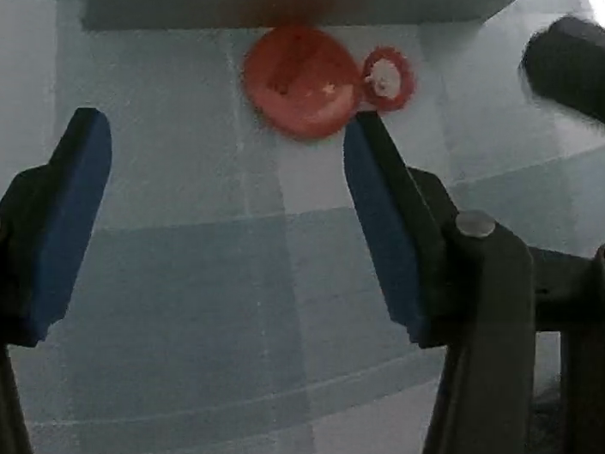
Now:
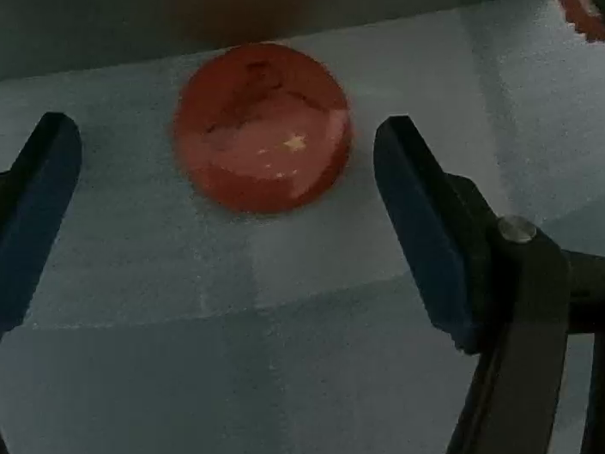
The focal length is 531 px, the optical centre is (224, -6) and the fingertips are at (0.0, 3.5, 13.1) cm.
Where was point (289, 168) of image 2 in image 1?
[315, 111]
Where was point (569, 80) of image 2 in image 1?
[490, 84]
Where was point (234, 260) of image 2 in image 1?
[273, 176]
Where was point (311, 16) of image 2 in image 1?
[327, 15]
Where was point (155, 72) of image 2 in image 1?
[210, 38]
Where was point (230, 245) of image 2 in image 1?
[270, 164]
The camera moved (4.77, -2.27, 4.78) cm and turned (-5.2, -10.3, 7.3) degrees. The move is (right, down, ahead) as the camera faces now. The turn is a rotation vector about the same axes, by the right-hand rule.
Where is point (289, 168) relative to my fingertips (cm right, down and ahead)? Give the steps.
In image 1: (315, 111)
Lens distortion: small
Without the rotation = (315, 111) rotated by (5.2, 10.3, -7.3) degrees = (427, 47)
Disparity in x = 427 − 289 = 138 px
Pixels from centre = 427 − 224 = 203 px
Depth = (focal length × move right − pixels from centre × move ahead) / disparity = (531 × 4.77 − 203 × 4.78) / 138 = (2532.87 − 970.34) / 138 = 1562.53 / 138 = 11.3 cm
Right of the camera ≈ 1.5 cm
Down from the camera ≈ 3.9 cm
From the fingertips = (right, down, depth) − fingertips = (1.5, 3.9, 11.3) − (0.0, 3.5, 13.1) = (1.5, 0.4, -1.8) cm
Would the fingertips close on that exact spot? yes
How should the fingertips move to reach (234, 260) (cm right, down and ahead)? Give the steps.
In image 1: (273, 176)
Lens distortion: large, but it has little effect on this depth
Without the rotation = (273, 176) rotated by (5.2, 10.3, -7.3) degrees = (389, 115)
Disparity in x = 389 − 234 = 155 px
Pixels from centre = 389 − 224 = 165 px
Depth = (focal length × move right − pixels from centre × move ahead) / disparity = (531 × 4.77 − 165 × 4.78) / 155 = (2532.87 − 788.7) / 155 = 1744.17 / 155 = 11.3 cm
Right of the camera ≈ 0.2 cm
Down from the camera ≈ 6.3 cm
From the fingertips = (right, down, depth) − fingertips = (0.2, 6.3, 11.3) − (0.0, 3.5, 13.1) = (0.2, 2.8, -1.8) cm
Would the fingertips close on that exact spot? no
